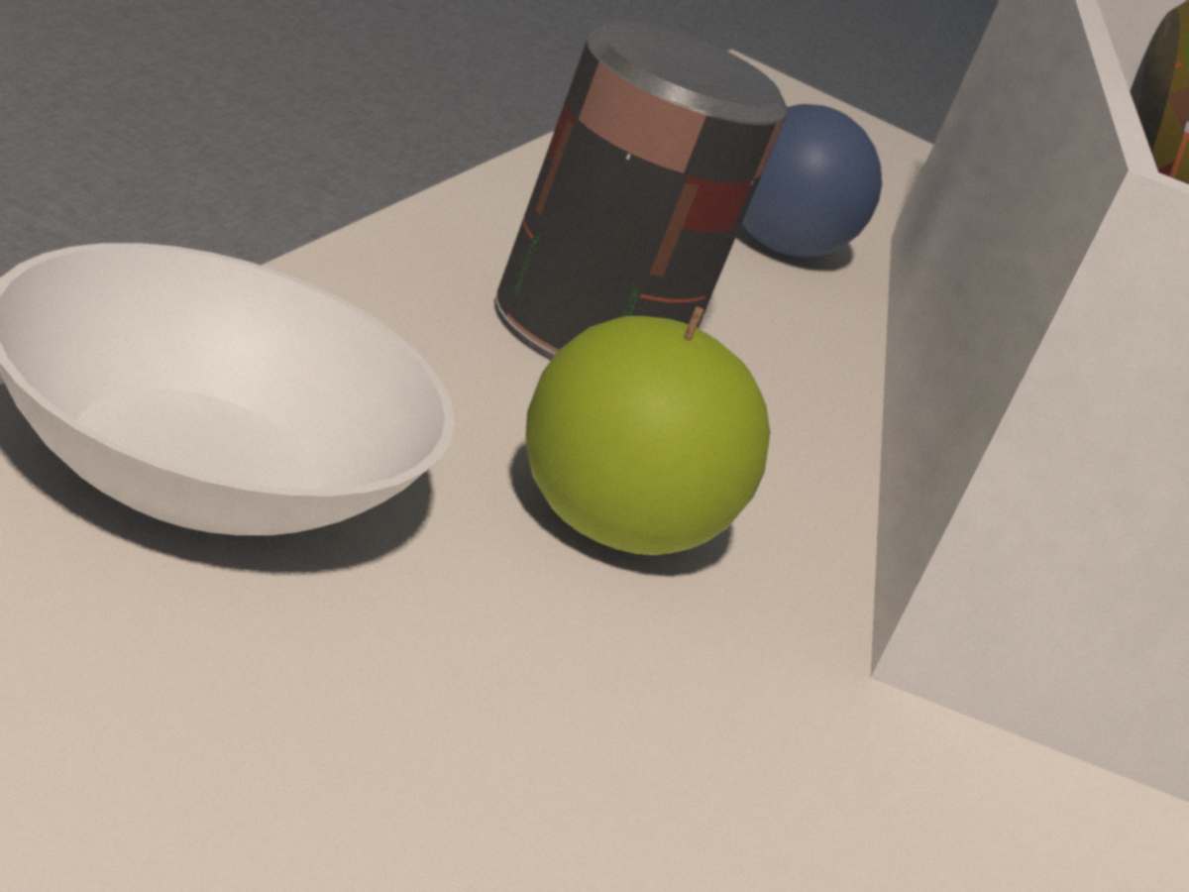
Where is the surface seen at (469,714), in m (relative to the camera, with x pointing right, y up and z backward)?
(-0.032, -0.069, -0.503)

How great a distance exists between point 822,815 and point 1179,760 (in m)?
0.131

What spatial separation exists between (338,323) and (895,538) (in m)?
0.191

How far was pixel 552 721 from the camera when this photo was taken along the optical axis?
1.681 feet

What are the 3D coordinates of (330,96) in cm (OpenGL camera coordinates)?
(-35.6, 47.1, -264.1)

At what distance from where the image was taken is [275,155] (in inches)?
94.69

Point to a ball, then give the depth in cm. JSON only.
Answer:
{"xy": [815, 184], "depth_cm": 83.0}

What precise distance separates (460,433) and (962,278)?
0.640ft

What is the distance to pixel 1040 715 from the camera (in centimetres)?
58.3

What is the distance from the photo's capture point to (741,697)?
55.3 centimetres

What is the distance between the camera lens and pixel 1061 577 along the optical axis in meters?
0.562

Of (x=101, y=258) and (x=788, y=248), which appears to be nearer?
(x=101, y=258)

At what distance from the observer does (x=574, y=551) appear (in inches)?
23.23

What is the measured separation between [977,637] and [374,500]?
0.606 ft

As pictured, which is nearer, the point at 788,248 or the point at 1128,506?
the point at 1128,506

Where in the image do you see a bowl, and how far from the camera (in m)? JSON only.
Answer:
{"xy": [216, 388], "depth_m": 0.588}

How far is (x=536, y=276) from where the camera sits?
0.690 metres

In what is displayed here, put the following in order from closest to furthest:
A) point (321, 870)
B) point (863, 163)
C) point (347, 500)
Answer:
point (321, 870)
point (347, 500)
point (863, 163)

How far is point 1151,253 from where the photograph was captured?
20.40 inches
